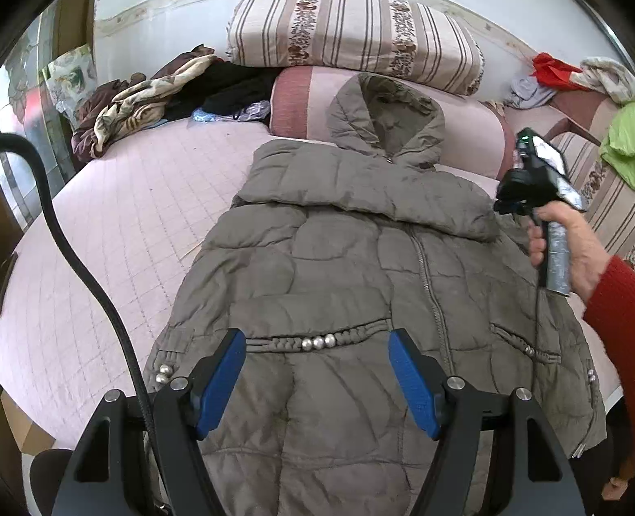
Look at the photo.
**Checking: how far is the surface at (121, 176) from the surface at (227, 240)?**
0.398 m

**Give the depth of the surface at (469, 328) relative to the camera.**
0.219 m

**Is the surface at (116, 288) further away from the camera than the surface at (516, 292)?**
Nope

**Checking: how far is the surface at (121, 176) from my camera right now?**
0.405 m

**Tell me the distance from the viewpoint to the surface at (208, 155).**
0.468 m

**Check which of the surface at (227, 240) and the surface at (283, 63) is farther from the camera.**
The surface at (283, 63)

